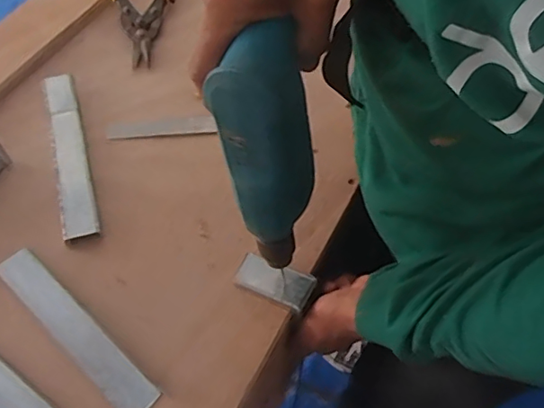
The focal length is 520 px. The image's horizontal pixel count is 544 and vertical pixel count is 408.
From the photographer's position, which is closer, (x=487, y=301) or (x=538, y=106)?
(x=538, y=106)

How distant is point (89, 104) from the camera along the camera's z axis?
0.684 m

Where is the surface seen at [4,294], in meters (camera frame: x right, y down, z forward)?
(-0.272, 0.092, 0.545)

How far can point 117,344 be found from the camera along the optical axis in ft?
1.654

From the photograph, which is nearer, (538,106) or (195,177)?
(538,106)

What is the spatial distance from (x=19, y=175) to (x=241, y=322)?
332 millimetres

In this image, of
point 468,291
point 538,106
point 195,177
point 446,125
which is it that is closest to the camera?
point 538,106

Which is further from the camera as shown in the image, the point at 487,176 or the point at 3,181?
the point at 3,181

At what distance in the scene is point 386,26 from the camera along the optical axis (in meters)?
0.332

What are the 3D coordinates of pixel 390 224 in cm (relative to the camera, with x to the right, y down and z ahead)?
(10.6, 1.8, 46.6)

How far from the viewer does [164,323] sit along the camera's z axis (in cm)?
51.9

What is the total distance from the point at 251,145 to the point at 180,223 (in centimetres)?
25.5

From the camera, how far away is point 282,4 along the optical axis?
322 millimetres

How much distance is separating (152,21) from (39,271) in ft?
1.308

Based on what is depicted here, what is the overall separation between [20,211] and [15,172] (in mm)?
60

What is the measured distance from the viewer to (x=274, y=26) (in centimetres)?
32.9

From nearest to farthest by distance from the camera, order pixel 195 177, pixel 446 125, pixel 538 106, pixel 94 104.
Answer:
pixel 538 106 → pixel 446 125 → pixel 195 177 → pixel 94 104

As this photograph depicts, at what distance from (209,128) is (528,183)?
1.357ft

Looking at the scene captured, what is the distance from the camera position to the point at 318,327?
50.1 cm

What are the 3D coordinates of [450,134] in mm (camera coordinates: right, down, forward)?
(112, -44, 325)

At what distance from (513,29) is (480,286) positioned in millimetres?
184

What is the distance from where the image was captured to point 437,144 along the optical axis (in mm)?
339

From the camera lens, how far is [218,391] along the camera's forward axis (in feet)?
1.546
